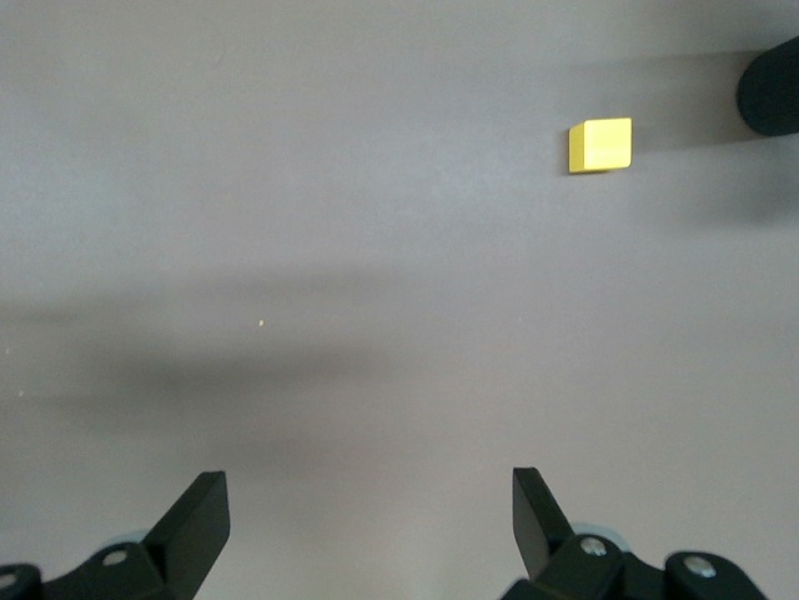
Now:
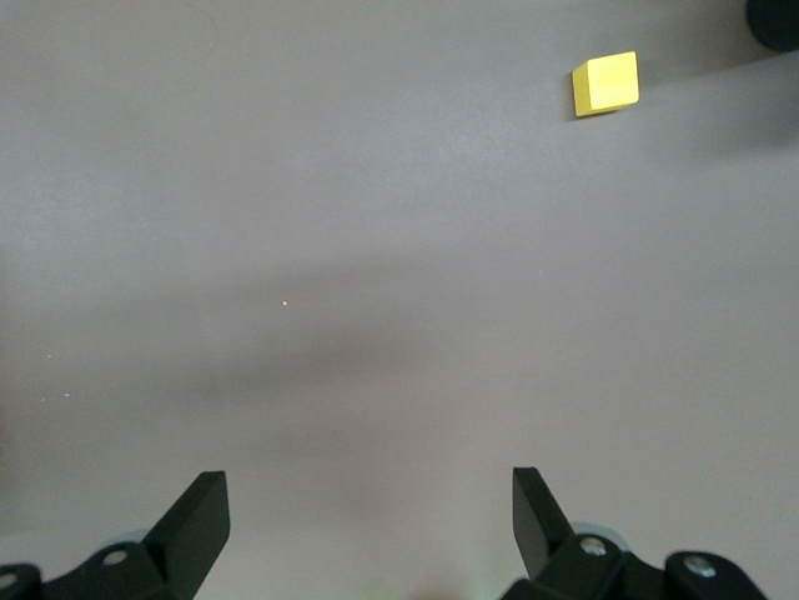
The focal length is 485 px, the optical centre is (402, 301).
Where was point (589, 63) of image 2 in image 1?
[587, 123]
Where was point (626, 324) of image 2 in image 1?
[599, 380]
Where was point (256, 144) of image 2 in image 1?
[251, 161]
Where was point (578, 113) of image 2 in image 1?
[571, 169]
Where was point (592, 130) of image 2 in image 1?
[583, 187]
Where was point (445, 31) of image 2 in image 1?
[450, 75]
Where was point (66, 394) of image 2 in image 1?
[20, 393]
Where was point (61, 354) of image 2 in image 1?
[20, 350]
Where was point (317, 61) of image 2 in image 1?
[321, 88]
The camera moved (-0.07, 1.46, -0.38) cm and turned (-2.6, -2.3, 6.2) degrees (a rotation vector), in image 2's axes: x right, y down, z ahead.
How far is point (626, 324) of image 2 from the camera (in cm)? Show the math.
Same point in image 1: (599, 380)
Lens distortion: small
With the camera's turn undone = (599, 380) rotated by (2.6, 2.3, -6.2) degrees = (627, 336)
Disparity in y = 336 - 324 = 12 px
Pixels from centre = 336 - 301 = 35 px
Depth = (focal length × move down - pixels from centre × move ahead) / disparity = (485 × 1.46 - 35 × (-0.38)) / 12 = (708.1 - (-13.3)) / 12 = 721.4 / 12 = 60.1 cm
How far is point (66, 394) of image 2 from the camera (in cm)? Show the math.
Same point in image 1: (20, 393)
Lens distortion: small
With the camera's turn undone = (20, 393) rotated by (2.6, 2.3, -6.2) degrees = (64, 406)
Disparity in y = 406 - 394 = 12 px
Pixels from centre = 406 - 301 = 105 px
Depth = (focal length × move down - pixels from centre × move ahead) / disparity = (485 × 1.46 - 105 × (-0.38)) / 12 = (708.1 - (-39.9)) / 12 = 748 / 12 = 62.3 cm
